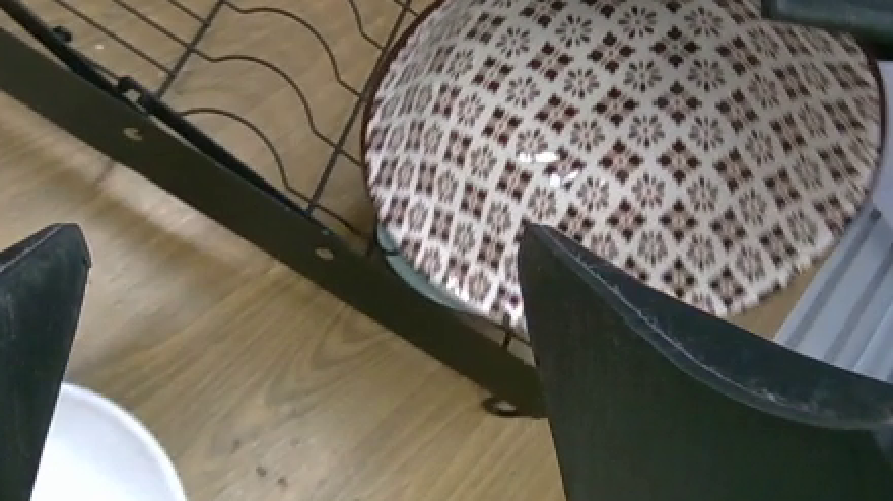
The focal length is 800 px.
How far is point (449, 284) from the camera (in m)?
0.22
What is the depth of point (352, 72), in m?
0.46
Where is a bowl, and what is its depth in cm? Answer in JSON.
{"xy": [624, 118], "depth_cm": 22.4}
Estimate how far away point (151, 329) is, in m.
0.36
